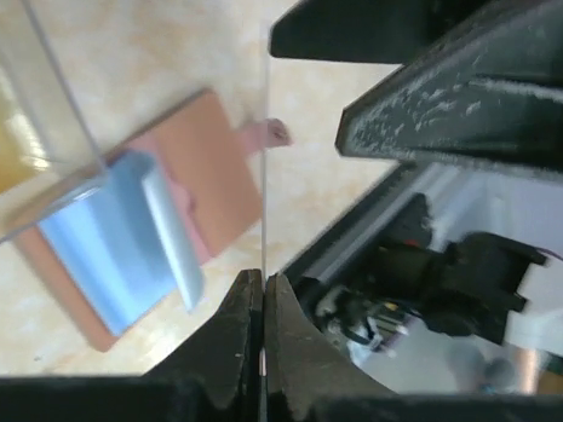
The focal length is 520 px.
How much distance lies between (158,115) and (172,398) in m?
0.319

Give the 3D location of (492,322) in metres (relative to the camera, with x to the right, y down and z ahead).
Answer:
(0.167, 0.089, 0.420)

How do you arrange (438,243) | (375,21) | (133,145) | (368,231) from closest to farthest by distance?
1. (375,21)
2. (133,145)
3. (368,231)
4. (438,243)

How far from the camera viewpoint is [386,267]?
50.5cm

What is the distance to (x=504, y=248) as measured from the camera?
44.3 centimetres

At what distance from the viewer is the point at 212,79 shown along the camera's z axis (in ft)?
1.184

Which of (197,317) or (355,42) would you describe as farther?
(197,317)

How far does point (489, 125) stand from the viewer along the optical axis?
0.147 meters

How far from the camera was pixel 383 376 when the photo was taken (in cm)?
59.0

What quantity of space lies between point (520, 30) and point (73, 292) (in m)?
0.267

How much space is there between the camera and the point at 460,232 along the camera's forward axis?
670 mm

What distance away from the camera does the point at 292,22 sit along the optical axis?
190mm

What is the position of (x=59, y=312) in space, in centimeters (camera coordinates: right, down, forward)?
(-13.3, 6.1, 30.6)

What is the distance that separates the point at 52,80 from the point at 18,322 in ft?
0.451

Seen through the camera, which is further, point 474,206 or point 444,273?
point 474,206

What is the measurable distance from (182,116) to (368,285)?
0.265 m

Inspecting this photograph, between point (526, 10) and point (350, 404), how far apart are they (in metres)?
0.125

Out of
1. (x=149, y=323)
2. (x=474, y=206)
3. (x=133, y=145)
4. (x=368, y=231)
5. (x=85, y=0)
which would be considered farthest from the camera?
(x=474, y=206)

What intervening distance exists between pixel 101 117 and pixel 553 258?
36.6cm

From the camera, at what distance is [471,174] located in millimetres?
663

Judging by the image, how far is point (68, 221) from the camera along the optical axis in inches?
11.40

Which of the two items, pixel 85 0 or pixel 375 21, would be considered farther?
pixel 85 0

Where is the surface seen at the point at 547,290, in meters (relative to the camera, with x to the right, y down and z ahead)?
(0.206, 0.062, 0.411)
